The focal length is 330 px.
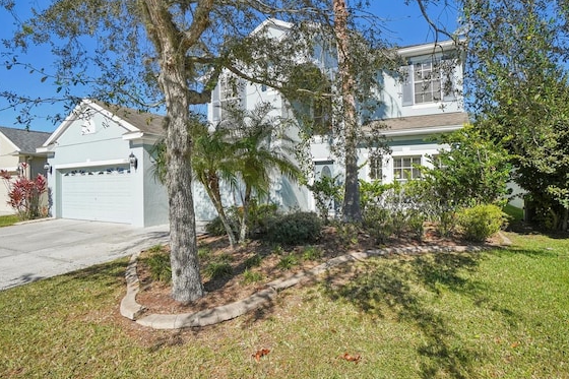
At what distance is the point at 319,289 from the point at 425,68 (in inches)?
437

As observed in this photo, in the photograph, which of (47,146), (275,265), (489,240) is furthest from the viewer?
(47,146)

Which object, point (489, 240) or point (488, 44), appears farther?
point (489, 240)

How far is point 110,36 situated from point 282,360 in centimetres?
678

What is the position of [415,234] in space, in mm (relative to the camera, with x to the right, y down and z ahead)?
(3354, 1149, 8526)

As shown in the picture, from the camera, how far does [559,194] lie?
28.5ft

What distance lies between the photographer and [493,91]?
3.87 metres

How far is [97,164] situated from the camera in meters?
14.1

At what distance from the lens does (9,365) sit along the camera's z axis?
137 inches

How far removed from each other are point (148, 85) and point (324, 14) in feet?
12.4

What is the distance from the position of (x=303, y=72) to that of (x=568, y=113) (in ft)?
21.2

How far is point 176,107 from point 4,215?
18.8 m

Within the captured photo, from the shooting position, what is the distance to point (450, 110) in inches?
497

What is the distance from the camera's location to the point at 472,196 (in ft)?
28.7

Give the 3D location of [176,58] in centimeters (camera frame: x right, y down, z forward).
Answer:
(-152, -183, 460)

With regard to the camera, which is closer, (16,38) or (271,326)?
(271,326)

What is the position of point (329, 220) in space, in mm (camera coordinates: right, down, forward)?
(1338, 933, 9805)

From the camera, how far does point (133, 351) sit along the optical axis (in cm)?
367

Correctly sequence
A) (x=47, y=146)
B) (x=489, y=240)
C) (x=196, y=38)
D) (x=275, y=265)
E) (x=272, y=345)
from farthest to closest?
(x=47, y=146) > (x=489, y=240) > (x=275, y=265) > (x=196, y=38) > (x=272, y=345)

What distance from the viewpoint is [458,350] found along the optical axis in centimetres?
354

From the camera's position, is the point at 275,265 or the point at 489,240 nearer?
the point at 275,265

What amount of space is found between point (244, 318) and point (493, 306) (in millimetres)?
3386

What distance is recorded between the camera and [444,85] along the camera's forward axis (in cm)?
595
